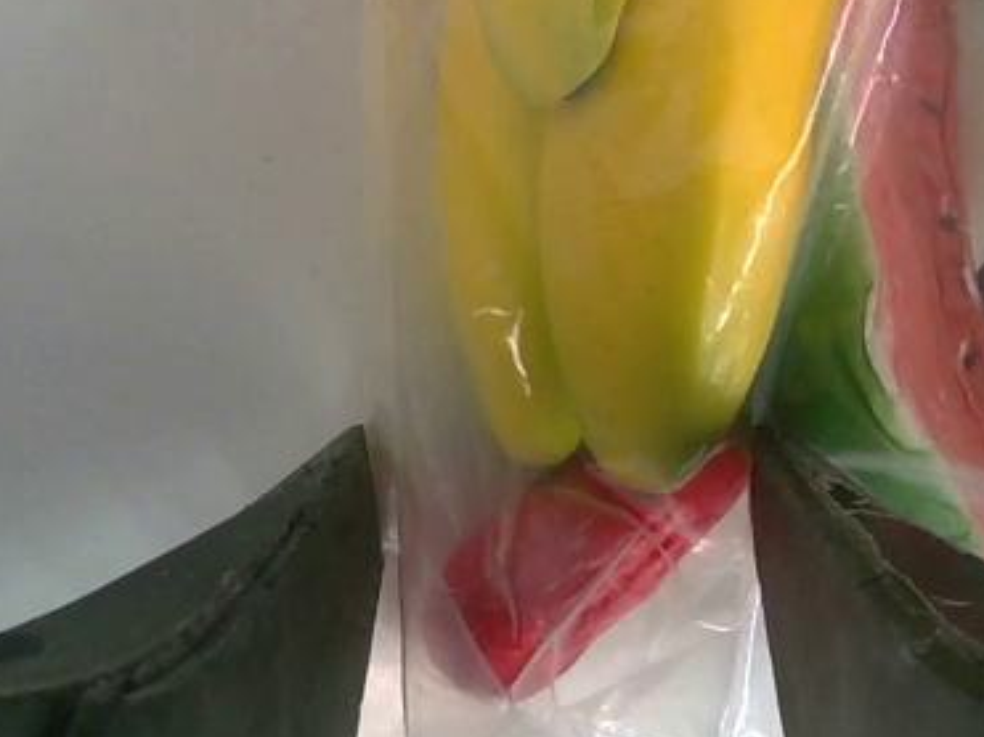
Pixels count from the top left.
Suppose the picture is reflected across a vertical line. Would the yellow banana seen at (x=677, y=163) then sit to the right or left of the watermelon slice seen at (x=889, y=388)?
right
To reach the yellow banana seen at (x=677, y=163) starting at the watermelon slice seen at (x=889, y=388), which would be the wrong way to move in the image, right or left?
right
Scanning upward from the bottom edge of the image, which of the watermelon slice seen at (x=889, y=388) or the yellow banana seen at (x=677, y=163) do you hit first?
the watermelon slice
